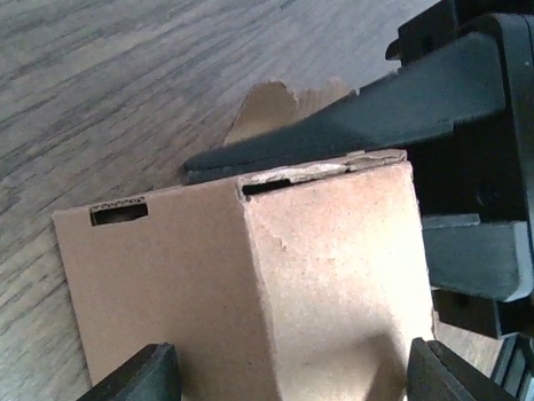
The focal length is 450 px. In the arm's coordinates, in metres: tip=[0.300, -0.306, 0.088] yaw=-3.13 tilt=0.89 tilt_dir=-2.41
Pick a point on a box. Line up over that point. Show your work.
Box: at (282, 278)
Where the gripper would land: (293, 369)
Gap right in the image ≈ -0.016 m
Gap up in the image ≈ 0.020 m
Image right, in the arm's axes = (cos(yaw), sin(yaw)) = (cos(-3.13), sin(-3.13)) = (-1.000, -0.012)
Image up, in the arm's axes = (-sin(yaw), cos(yaw)) = (0.012, -1.000)
Move = gap right * image right + gap up * image up = -0.016 * (-1.000, -0.012) + 0.020 * (0.012, -1.000) = (0.016, -0.020) m
Target = tip + move = (0.300, -0.306) + (0.016, -0.020) = (0.316, -0.326) m
Distance to move = sqrt(0.016^2 + (-0.020)^2) = 0.026 m
Lined up before the move (within 0.02 m)? 0.026 >= 0.02, so no
